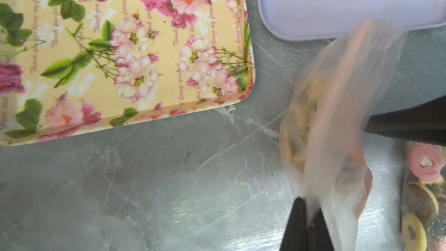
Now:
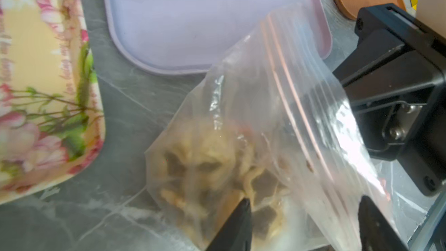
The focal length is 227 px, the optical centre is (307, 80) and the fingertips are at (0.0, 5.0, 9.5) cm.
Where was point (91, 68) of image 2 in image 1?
[249, 36]
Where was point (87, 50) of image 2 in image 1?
[247, 24]
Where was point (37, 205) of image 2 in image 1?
[227, 114]
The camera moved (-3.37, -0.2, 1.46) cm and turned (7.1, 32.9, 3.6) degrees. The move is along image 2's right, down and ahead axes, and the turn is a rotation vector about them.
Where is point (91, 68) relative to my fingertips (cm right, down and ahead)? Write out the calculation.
Match in image 1: (249, 36)
Lens distortion: small
Corrected for the turn = (249, 36) rotated by (-7.1, -32.9, -3.6) degrees = (62, 64)
Disparity in x = 62 - 91 = -29 px
Pixels from centre = 62 - 307 = -245 px
Depth = (focal length · move right - pixels from centre · move ahead) / disparity = (227 · (-3.37) - (-245) · 1.46) / (-29) = (-764.99 - (-357.7)) / (-29) = -407.29 / (-29) = 14.0 cm
Right of the camera = (x - centre x) · depth / focal length = (91 - 307) · 14.0 / 227 = -13.3 cm
Down from the camera = (y - centre y) · depth / focal length = (68 - 80) · 14.0 / 227 = -0.7 cm
From the fingertips = (right, down, depth) - fingertips = (-13.3, -0.7, 14.0) - (0.0, 5.0, 9.5) = (-13.3, -5.7, 4.5) cm
Between the fingers? no
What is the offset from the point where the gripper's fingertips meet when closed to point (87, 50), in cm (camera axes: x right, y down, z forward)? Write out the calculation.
Match in image 1: (247, 24)
Lens distortion: small
Corrected for the turn = (247, 24) rotated by (-7.1, -32.9, -3.6) degrees = (58, 47)
Disparity in x = 58 - 87 = -29 px
Pixels from centre = 58 - 307 = -249 px
Depth = (focal length · move right - pixels from centre · move ahead) / disparity = (227 · (-3.37) - (-249) · 1.46) / (-29) = (-764.99 - (-363.54)) / (-29) = -401.45 / (-29) = 13.8 cm
Right of the camera = (x - centre x) · depth / focal length = (87 - 307) · 13.8 / 227 = -13.4 cm
Down from the camera = (y - centre y) · depth / focal length = (50 - 80) · 13.8 / 227 = -1.8 cm
From the fingertips = (right, down, depth) - fingertips = (-13.4, -1.8, 13.8) - (0.0, 5.0, 9.5) = (-13.4, -6.8, 4.3) cm
Between the fingers? no
